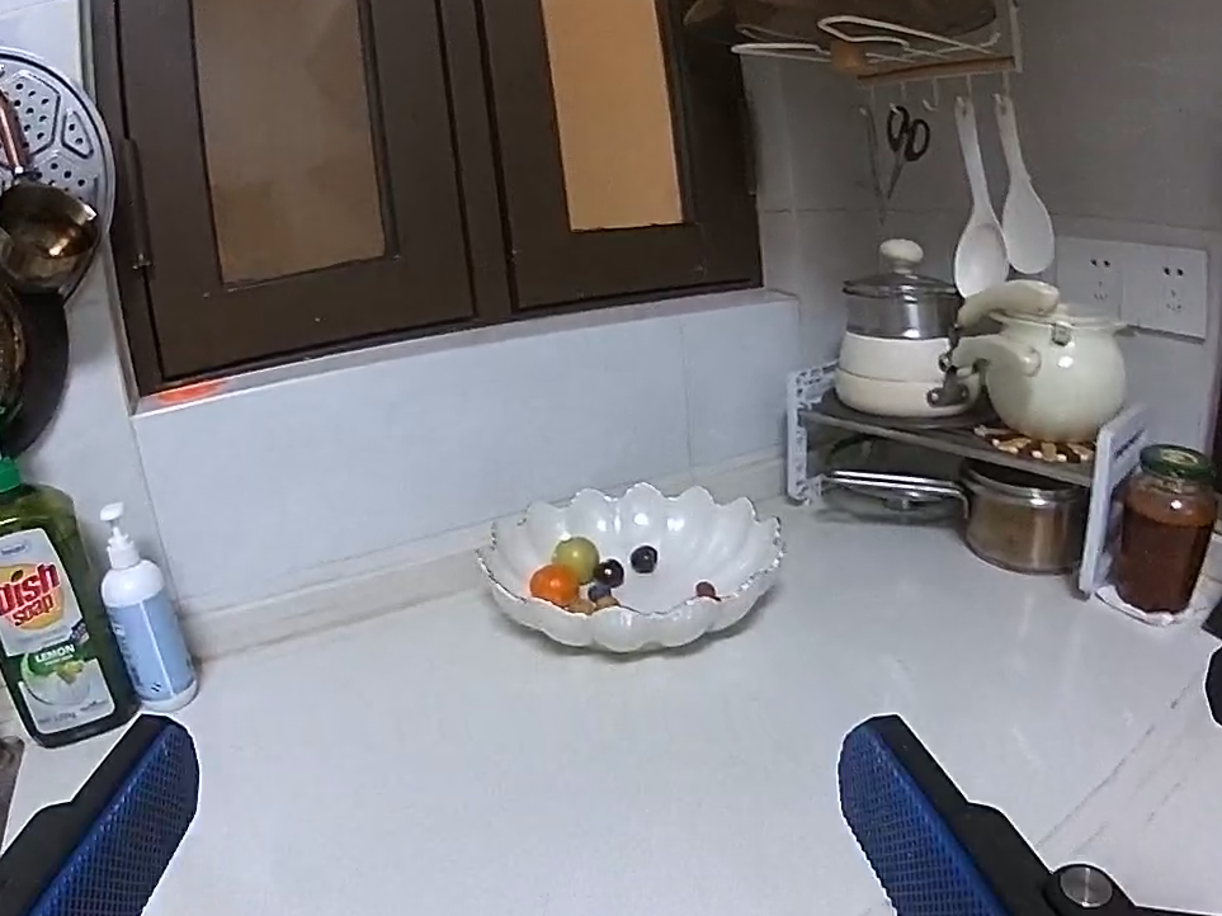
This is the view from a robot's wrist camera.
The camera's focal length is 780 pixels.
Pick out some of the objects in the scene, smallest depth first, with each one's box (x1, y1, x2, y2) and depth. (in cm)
glass jar: [1113, 445, 1218, 613], 52.2 cm
white pump bottle: [100, 504, 199, 713], 60.9 cm
white electric pot: [950, 280, 1126, 443], 61.5 cm
white spoon: [995, 91, 1054, 274], 64.7 cm
stainless steel saucepan: [824, 462, 1089, 575], 67.2 cm
white spoon: [953, 95, 1010, 297], 70.8 cm
orange tomato: [529, 563, 579, 608], 73.3 cm
white electric pot: [835, 240, 978, 419], 75.6 cm
white scalloped bowl: [478, 483, 783, 653], 78.1 cm

